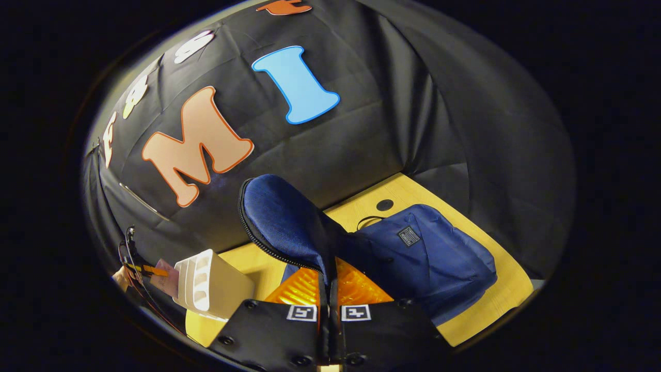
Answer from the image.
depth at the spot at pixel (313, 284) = 3.6 inches.
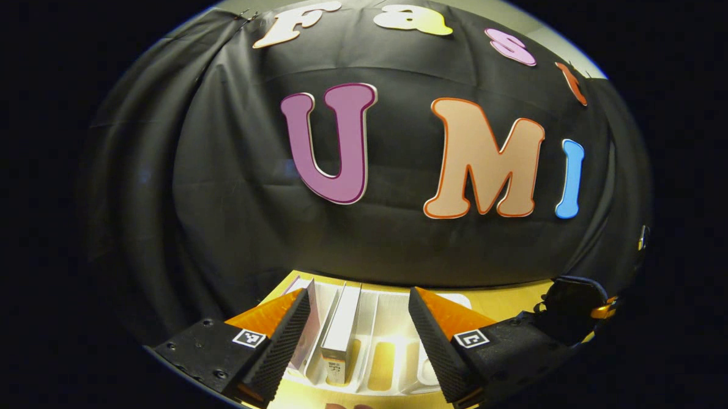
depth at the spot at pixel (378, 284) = 24.1 inches.
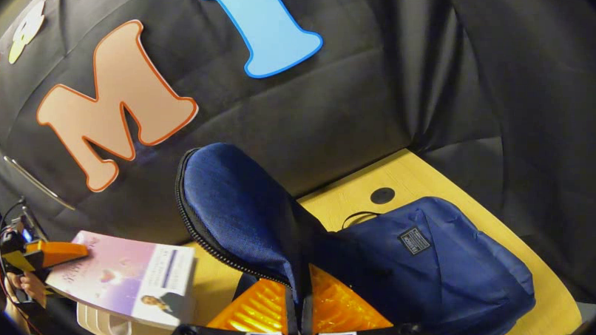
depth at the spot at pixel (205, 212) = 4.0 inches.
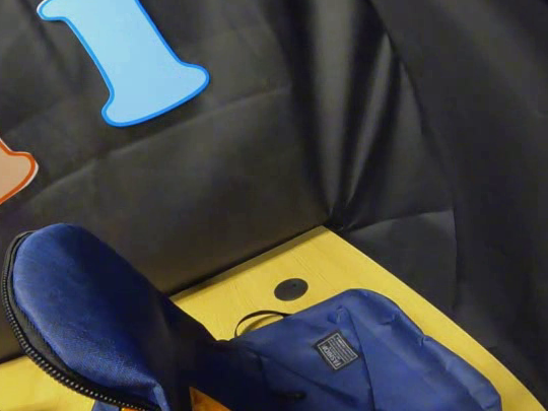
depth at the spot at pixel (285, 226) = 22.2 inches.
